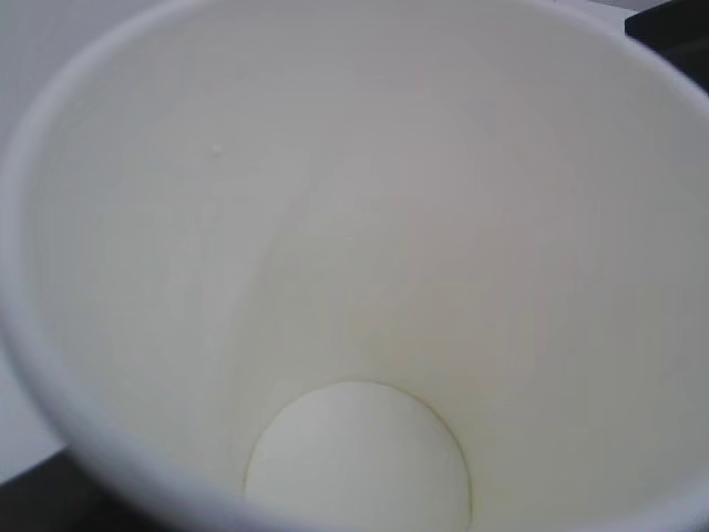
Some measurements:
Operator: Estimate depth: the point at x=17, y=40. Roughly is fine. Tell me briefly.
Robot: Approximately 34 centimetres.
Operator: Estimate depth: the point at x=39, y=70. Roughly is fine. Tell me briefly.
Robot: Approximately 36 centimetres.
Operator: Estimate depth: the point at x=2, y=457. Roughly is fine. Tell me briefly.
Robot: Approximately 26 centimetres.
Operator: Estimate depth: the point at x=81, y=31. Roughly is fine. Tell me briefly.
Robot: Approximately 36 centimetres.
